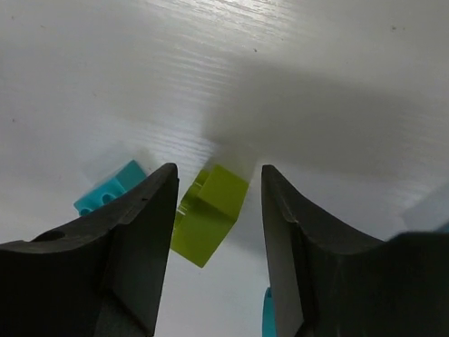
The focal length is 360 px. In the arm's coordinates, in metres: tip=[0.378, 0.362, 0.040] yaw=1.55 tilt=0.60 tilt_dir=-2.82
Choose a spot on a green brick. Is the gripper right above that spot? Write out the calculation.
Green brick: at (208, 215)
Spot straight below the gripper: (229, 154)
Offset right in the picture ≈ -0.002 m
Offset up in the picture ≈ -0.015 m
Picture right, in the arm's axes = (cos(yaw), sin(yaw)) = (cos(1.55), sin(1.55)) = (0.021, 1.000)
Picture up, in the arm's axes = (-sin(yaw), cos(yaw)) = (-1.000, 0.021)
Move = offset right × picture right + offset up × picture up = -0.002 × (0.021, 1.000) + (-0.015) × (-1.000, 0.021) = (0.015, -0.002) m
Target = tip + move = (0.378, 0.362) + (0.015, -0.002) = (0.393, 0.360) m
Distance to move = √(0.015² + (-0.002)²) = 0.015 m
Lined up (within 0.02 m)? 0.015 < 0.02, so yes
